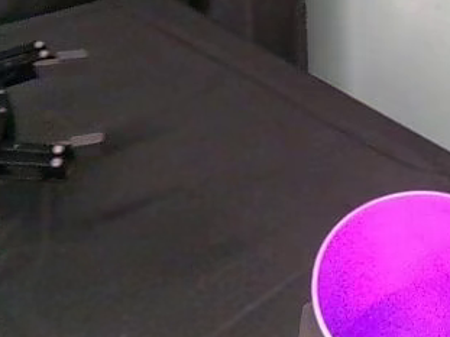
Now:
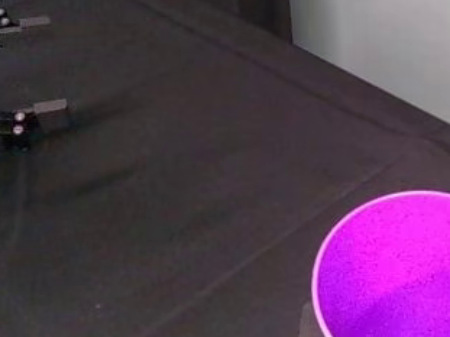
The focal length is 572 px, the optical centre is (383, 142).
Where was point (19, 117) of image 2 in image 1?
[57, 150]
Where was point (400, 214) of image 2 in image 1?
moved
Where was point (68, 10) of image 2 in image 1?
[89, 33]
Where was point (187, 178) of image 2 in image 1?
[209, 208]
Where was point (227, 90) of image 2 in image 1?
[247, 119]
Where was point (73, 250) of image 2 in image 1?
[97, 278]
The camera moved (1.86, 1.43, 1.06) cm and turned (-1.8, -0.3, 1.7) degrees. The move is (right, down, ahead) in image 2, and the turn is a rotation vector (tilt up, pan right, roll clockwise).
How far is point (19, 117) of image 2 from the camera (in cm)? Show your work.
Same point in image 1: (57, 150)
Lens distortion: small
Without the rotation = (57, 150) rotated by (1.8, 0.3, -1.7) degrees = (61, 142)
Disparity in x = 61 − 19 = 42 px
Pixels from centre = 61 − 383 = -322 px
Depth = (focal length × move right − pixels from centre × move ahead) / disparity = (572 × 1.86 − (-322) × 1.06) / 42 = (1063.92 − (-341.32)) / 42 = 1405.24 / 42 = 33.5 cm
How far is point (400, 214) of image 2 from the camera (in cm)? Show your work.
Same point in image 1: it moved, so can't triangulate
Depth by eye ≈ 17.9 cm
